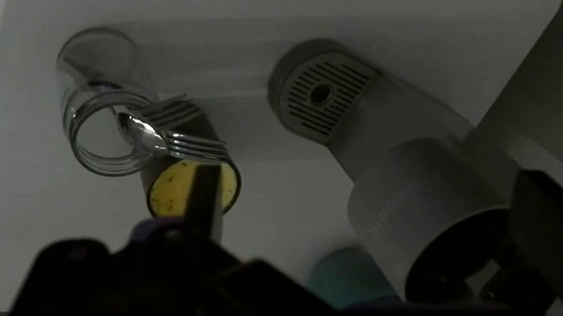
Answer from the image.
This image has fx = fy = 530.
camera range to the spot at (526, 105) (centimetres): 92
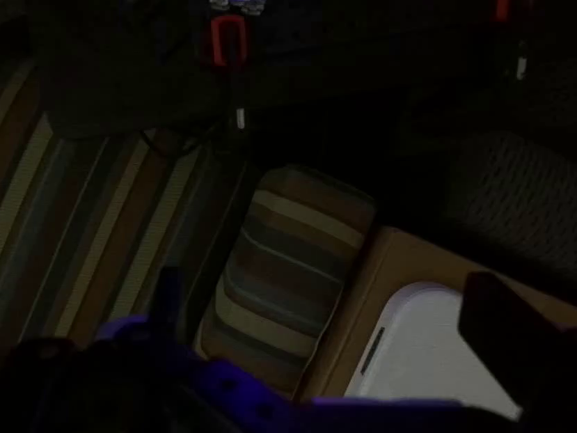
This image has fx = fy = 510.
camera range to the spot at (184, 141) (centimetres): 78
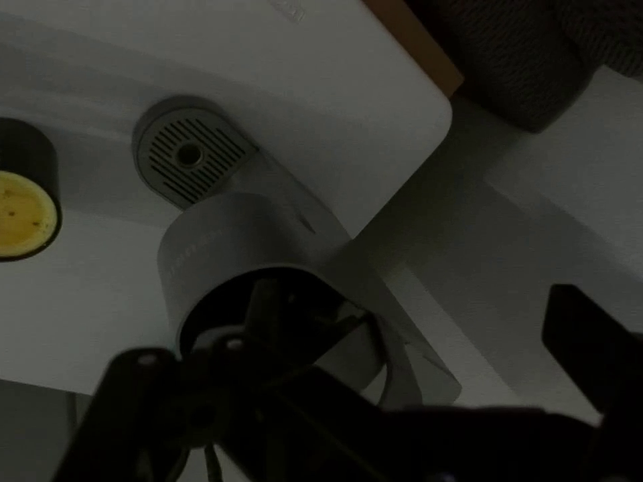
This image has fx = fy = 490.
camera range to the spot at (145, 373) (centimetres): 10
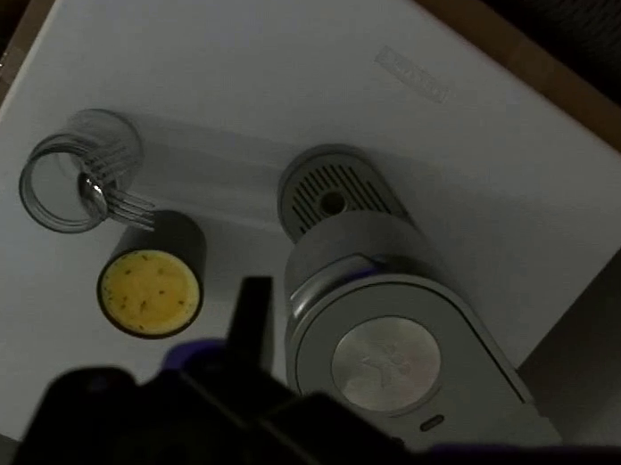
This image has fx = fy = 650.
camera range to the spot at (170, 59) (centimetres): 60
